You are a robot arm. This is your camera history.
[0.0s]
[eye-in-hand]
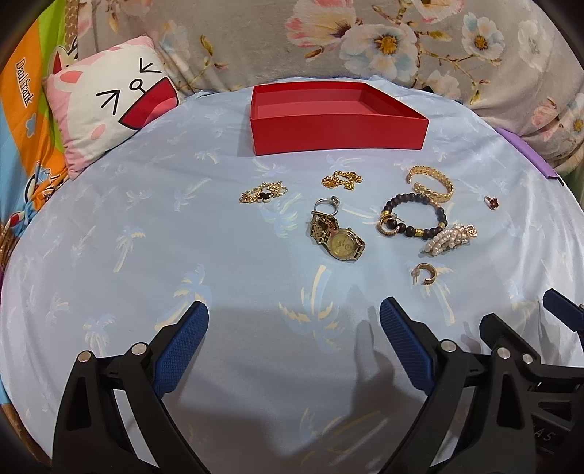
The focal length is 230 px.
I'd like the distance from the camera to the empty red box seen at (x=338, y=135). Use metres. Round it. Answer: 0.25
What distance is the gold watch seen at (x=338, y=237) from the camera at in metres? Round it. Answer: 0.15
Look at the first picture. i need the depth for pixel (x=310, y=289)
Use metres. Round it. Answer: 0.14
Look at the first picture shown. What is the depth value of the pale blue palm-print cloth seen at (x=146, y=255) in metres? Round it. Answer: 0.16
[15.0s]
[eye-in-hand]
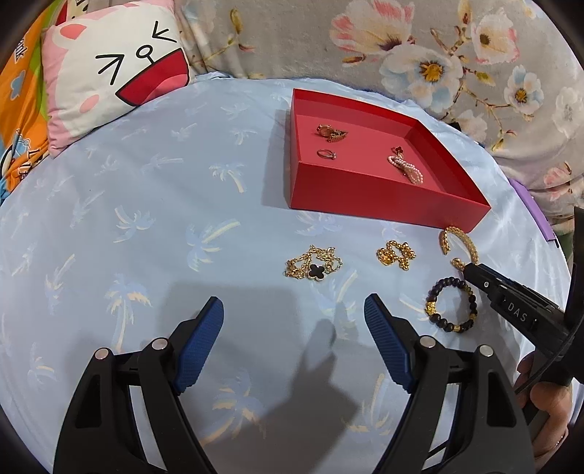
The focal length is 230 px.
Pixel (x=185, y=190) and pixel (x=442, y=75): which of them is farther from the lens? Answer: pixel (x=442, y=75)
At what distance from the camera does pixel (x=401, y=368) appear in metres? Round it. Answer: 0.06
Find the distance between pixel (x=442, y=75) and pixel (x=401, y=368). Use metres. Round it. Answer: 0.63
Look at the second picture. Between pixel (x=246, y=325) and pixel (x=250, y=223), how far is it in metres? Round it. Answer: 0.08
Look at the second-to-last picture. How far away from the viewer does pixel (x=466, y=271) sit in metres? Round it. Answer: 0.14
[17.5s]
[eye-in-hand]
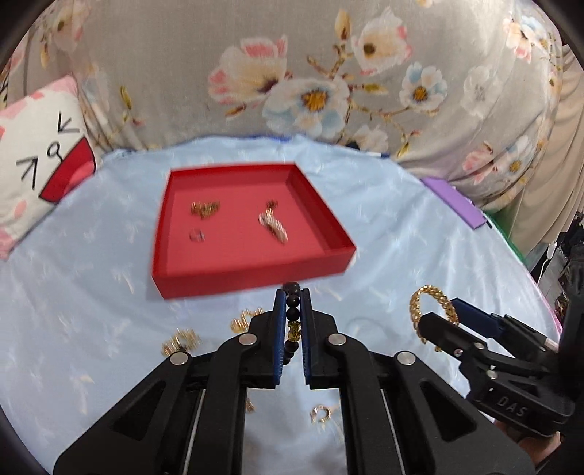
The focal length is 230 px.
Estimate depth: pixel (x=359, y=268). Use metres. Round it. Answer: 0.32
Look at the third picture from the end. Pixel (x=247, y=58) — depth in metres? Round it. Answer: 0.46
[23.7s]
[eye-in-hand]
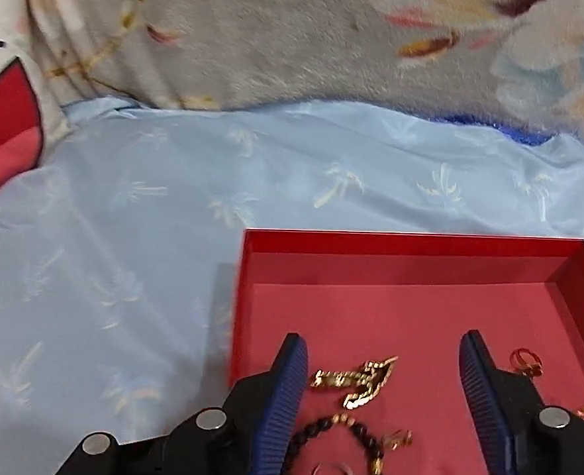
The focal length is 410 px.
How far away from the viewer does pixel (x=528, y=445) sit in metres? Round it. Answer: 0.06
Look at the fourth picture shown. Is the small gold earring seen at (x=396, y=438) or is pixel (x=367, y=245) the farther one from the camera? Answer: pixel (x=367, y=245)
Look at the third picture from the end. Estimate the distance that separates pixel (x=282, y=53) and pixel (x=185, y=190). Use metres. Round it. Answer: 0.45
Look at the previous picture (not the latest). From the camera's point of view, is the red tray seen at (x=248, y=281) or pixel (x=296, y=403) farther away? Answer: red tray seen at (x=248, y=281)
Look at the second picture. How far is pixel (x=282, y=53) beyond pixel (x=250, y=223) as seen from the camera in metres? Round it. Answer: 0.22
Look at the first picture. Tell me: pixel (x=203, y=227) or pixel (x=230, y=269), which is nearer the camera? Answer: pixel (x=230, y=269)
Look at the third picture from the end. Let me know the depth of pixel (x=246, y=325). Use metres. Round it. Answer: 0.13
